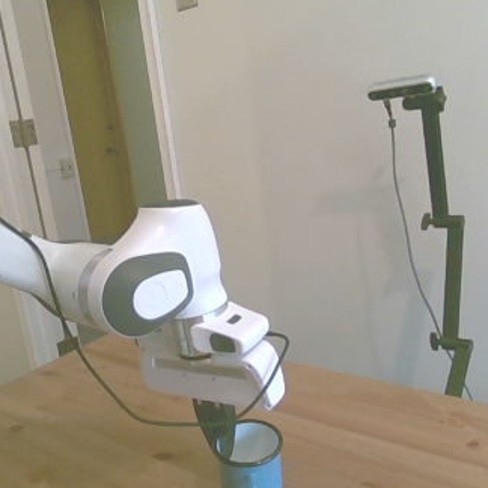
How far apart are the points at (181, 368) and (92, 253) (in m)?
0.195
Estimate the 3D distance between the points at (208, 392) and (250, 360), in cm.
9.4
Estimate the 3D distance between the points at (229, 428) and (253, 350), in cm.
13.9
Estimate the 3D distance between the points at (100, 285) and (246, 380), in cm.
21.0
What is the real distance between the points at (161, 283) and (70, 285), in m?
0.105
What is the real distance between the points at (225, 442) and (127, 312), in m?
0.259
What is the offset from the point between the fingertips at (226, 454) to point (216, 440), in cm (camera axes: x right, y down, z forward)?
-1.4, -2.2, -1.5
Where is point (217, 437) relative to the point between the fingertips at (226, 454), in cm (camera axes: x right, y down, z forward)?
-1.2, -2.6, -1.4
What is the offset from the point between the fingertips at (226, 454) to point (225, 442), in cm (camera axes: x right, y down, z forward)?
-0.2, -2.3, -2.3
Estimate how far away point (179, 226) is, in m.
0.646
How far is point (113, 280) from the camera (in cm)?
59.1
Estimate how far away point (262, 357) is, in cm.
67.1
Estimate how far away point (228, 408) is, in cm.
73.9
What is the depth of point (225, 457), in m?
0.763
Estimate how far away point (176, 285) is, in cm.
62.4
